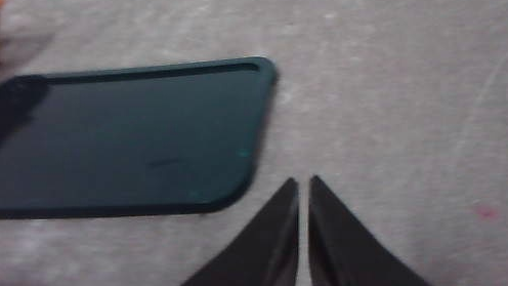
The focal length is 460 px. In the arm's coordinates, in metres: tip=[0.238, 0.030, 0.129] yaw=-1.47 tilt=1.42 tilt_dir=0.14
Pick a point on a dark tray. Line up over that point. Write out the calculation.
Dark tray: at (118, 144)
Going straight down, the gripper lands: below the image
Error right in the image ≈ -0.160 m
Error up in the image ≈ 0.179 m
Image right, in the arm's axes = (cos(yaw), sin(yaw)) = (cos(-1.47), sin(-1.47)) = (0.101, -0.995)
Image up, in the arm's axes = (-sin(yaw), cos(yaw)) = (0.995, 0.101)
Move = error right · image right + error up · image up = -0.160 · (0.101, -0.995) + 0.179 · (0.995, 0.101) = (0.162, 0.177) m
Target = tip + move = (0.238, 0.030) + (0.162, 0.177) = (0.400, 0.207) m
Length of the move = √(0.162² + 0.177²) = 0.240 m
Lined up to begin with (within 0.02 m)? 0.240 ≥ 0.02, so no
